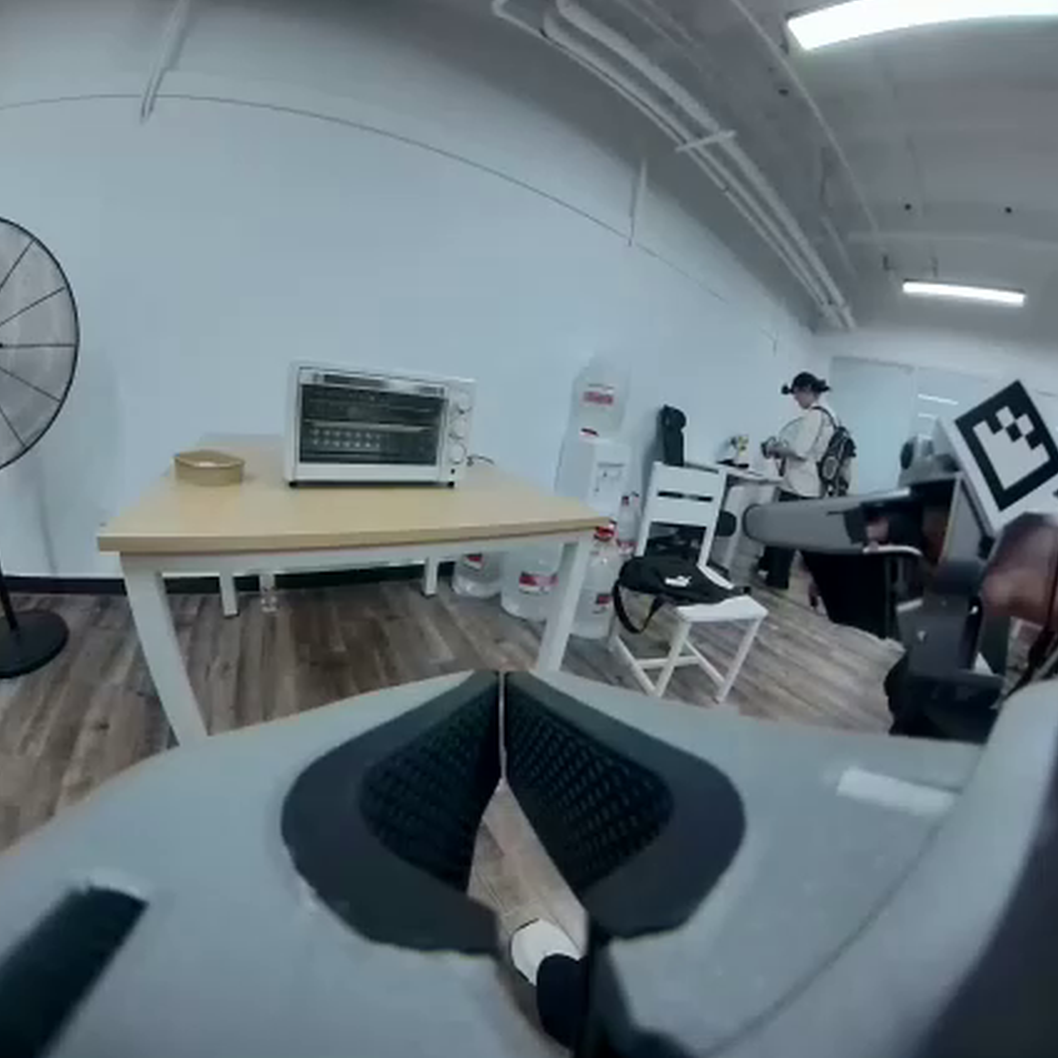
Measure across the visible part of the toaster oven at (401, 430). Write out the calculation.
True size ≈ 41.0 cm
Edges: (289, 423), (469, 435)
Size in pixels = sqrt((469 - 289)^2 + (435 - 423)^2) = 180 px
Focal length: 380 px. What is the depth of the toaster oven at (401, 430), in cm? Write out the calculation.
Distance = focal length * true size / size in pixels = 380 * 41.0 / 180 = 86.6 cm
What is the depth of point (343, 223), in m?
1.321
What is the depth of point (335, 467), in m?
0.785
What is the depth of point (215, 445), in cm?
105.0
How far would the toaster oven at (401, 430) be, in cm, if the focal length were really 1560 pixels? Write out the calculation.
Distance = focal length * true size / size in pixels = 1560 * 41.0 / 180 = 355.3 cm
